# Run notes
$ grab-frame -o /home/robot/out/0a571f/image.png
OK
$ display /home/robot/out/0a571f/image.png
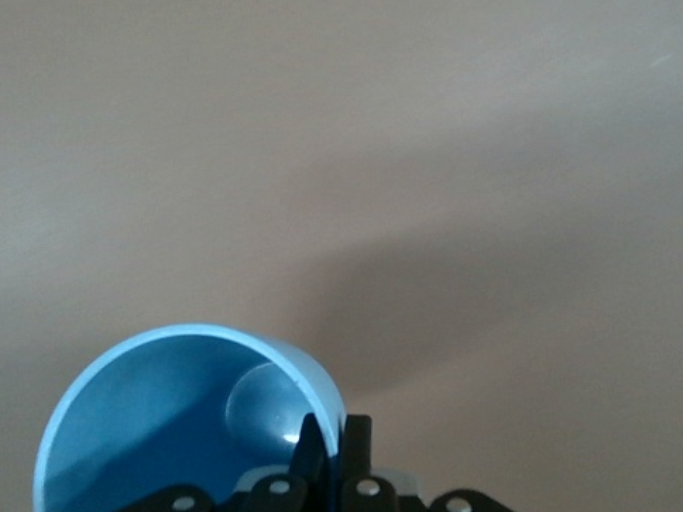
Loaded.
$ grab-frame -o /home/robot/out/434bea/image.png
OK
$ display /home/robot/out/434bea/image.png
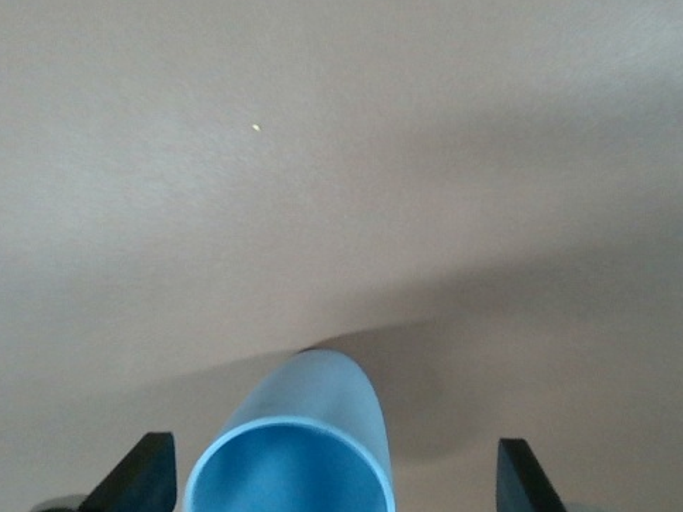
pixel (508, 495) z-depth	13.4 cm.
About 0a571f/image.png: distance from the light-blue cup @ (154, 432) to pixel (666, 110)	32.3 cm.
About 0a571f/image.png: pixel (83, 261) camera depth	28.8 cm.
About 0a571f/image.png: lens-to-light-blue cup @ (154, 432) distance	17.9 cm.
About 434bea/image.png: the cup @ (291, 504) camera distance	26.0 cm.
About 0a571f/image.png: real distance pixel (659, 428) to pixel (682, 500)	5.5 cm.
